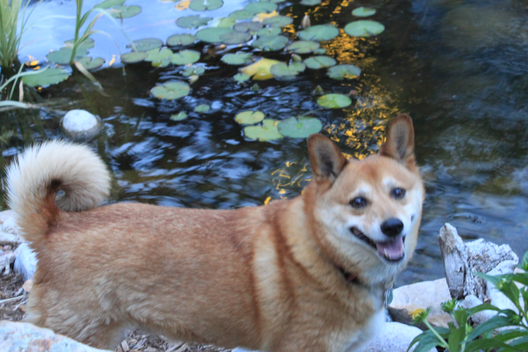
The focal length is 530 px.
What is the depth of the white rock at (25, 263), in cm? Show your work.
Opposite edges: (26, 242), (23, 280)
Physical span ≈ 25.1 cm
Span in pixels = √((26 - 23)² + (280 - 242)²) = 38 px
Distance from the camera = focal length × physical span / span in pixels = 530 × 25.1 / 38 = 350.1 cm
